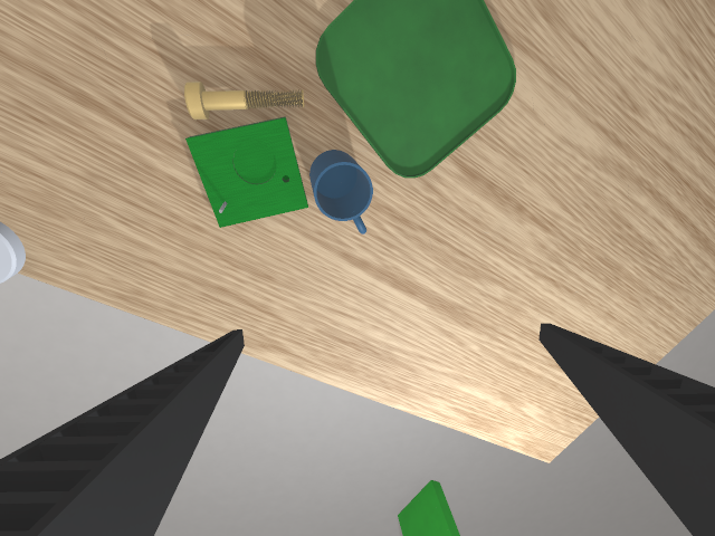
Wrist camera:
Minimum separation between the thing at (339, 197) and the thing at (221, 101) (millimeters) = 58
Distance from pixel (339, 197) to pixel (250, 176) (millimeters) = 116
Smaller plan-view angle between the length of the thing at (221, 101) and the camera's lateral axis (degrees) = 1
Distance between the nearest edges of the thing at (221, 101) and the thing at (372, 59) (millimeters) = 25
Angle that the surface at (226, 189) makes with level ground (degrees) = 0
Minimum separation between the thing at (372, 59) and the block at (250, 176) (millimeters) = 58
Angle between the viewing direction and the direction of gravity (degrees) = 28
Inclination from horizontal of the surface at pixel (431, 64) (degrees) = 0
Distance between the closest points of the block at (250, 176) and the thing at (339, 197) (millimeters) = 10
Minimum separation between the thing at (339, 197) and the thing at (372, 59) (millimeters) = 28
